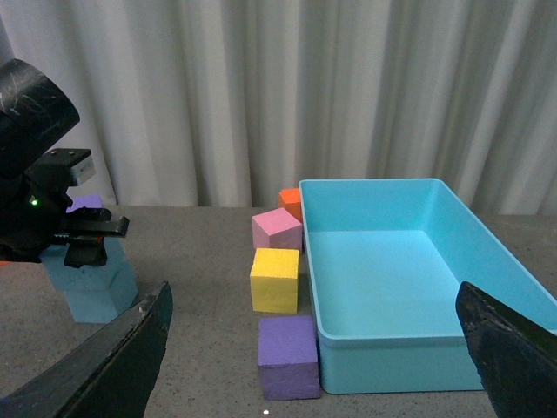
Need the closer of the surface at (5, 269) and the surface at (170, 172) to the camera.
The surface at (5, 269).

how far is it the surface at (5, 269) to the surface at (170, 172)
30.7 centimeters.

What's the camera's distance to the surface at (277, 231)?
51.7 centimeters.

